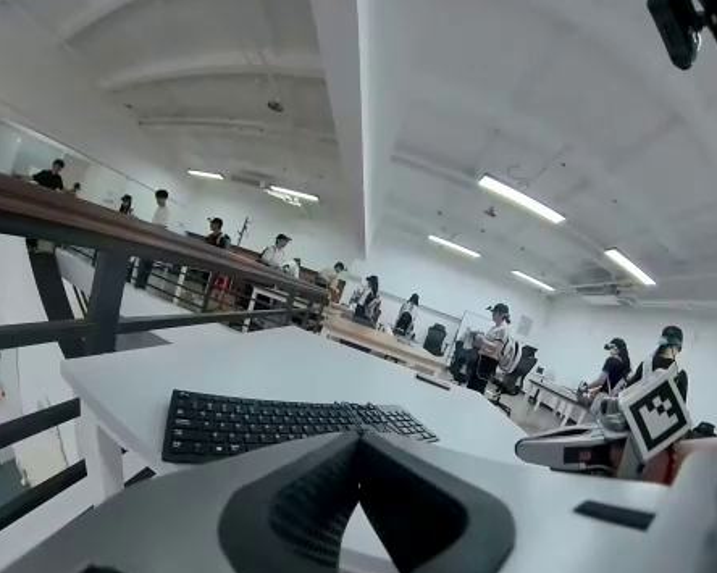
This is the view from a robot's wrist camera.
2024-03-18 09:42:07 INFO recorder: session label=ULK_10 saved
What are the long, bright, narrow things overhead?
Ceiling lights
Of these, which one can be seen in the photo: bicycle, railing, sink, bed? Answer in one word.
Railing
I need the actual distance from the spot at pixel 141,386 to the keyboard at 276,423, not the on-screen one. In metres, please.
0.21 meters
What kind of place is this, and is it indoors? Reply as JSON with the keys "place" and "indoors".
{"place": "large open room with desks", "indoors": true}
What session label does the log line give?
The session label is ULK_10.
